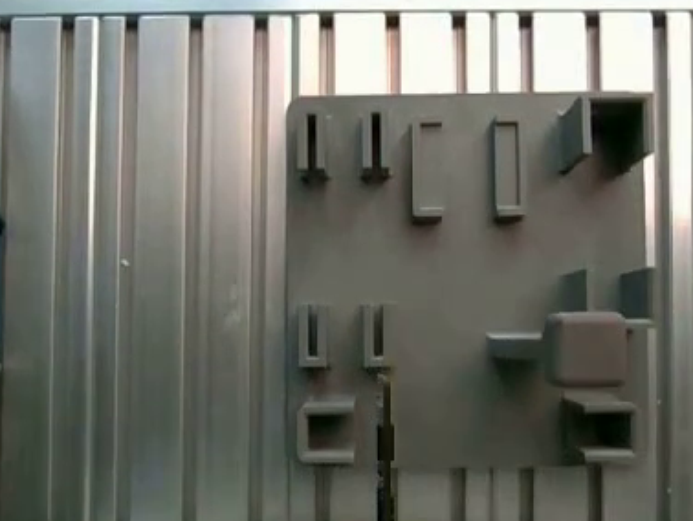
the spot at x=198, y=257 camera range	43 centimetres
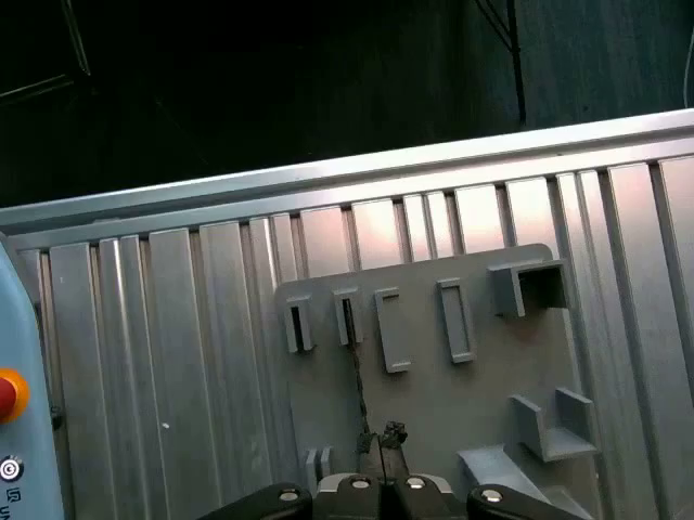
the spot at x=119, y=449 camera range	33 centimetres
